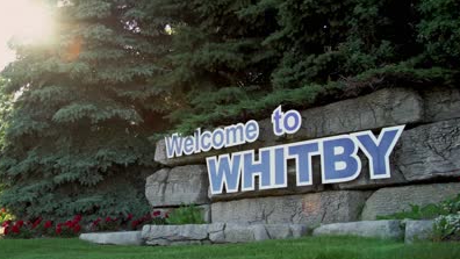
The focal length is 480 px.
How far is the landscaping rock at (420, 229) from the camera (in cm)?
548.8
